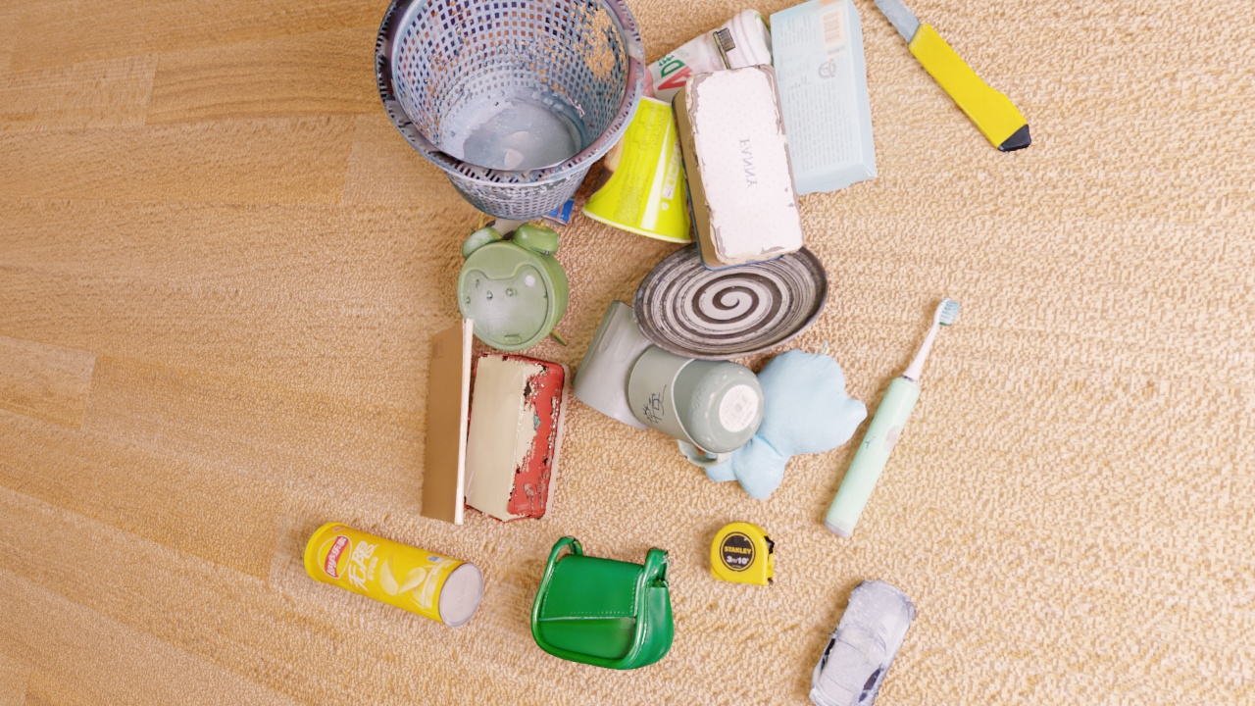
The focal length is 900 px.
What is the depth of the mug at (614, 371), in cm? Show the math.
Endpoints: (618, 300), (618, 421)
Physical span ≈ 12.0 cm
Apparent span = 421 − 300 = 121 px
Distance = focal length × physical span ÷ apparent span = 900 × 12.0 ÷ 121 = 89.3 cm
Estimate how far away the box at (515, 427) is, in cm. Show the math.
Endpoints: (523, 356), (505, 521)
Physical span ≈ 17.1 cm
Apparent span = √((523 − 505)² + (521 − 356)²) = 166 px
Distance = focal length × physical span ÷ apparent span = 900 × 17.1 ÷ 166 = 92.7 cm
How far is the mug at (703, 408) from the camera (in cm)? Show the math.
Endpoints: (626, 385), (761, 417)
Physical span ≈ 12.5 cm
Apparent span = √((761 − 626)² + (417 − 385)²) = 139 px
Distance = focal length × physical span ÷ apparent span = 900 × 12.5 ÷ 139 = 80.9 cm
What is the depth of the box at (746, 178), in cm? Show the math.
Endpoints: (720, 70), (754, 261)
Physical span ≈ 17.2 cm
Apparent span = √((754 − 720)² + (261 − 70)²) = 194 px
Distance = focal length × physical span ÷ apparent span = 900 × 17.2 ÷ 194 = 79.8 cm
